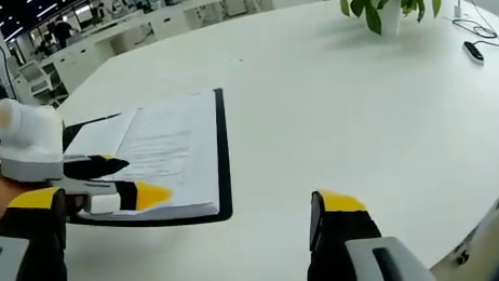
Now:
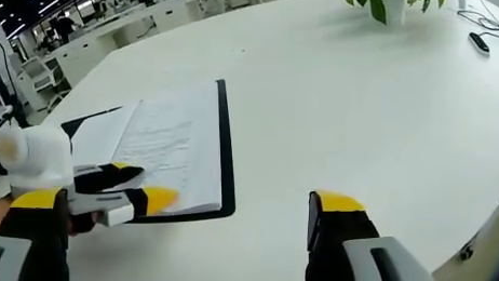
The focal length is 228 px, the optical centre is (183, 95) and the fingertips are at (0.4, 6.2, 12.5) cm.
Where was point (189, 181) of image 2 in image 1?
[187, 186]
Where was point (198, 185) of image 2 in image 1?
[196, 190]
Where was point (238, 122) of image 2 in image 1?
[235, 130]
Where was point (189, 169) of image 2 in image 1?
[187, 174]
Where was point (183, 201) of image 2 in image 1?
[181, 206]
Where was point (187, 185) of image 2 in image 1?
[186, 190]
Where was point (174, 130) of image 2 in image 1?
[173, 136]
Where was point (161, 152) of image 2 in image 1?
[160, 158]
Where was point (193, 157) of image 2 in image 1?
[192, 163]
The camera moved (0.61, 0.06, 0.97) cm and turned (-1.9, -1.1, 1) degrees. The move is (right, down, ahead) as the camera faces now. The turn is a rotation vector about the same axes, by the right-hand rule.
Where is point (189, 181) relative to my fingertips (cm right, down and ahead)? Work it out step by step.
In image 1: (187, 186)
Lens distortion: small
Without the rotation = (187, 186) rotated by (1.9, 1.1, -1) degrees = (193, 177)
Shift in x = 193 - 189 = 4 px, too small to triangulate
Depth ~ 27.2 cm
Right of the camera ~ 0.8 cm
Down from the camera ~ 10.8 cm
Offset = (right, down, depth) - fingertips = (0.8, 10.8, 27.2) - (0.4, 6.2, 12.5) = (0.4, 4.6, 14.7) cm
Between the fingers? no
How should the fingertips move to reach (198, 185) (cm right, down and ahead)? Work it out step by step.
In image 1: (196, 190)
Lens distortion: small
Without the rotation = (196, 190) rotated by (1.9, 1.1, -1) degrees = (202, 181)
Shift in x = 202 - 198 = 4 px, too small to triangulate
Depth ~ 26.2 cm
Right of the camera ~ 1.8 cm
Down from the camera ~ 10.9 cm
Offset = (right, down, depth) - fingertips = (1.8, 10.9, 26.2) - (0.4, 6.2, 12.5) = (1.4, 4.7, 13.7) cm
Between the fingers? no
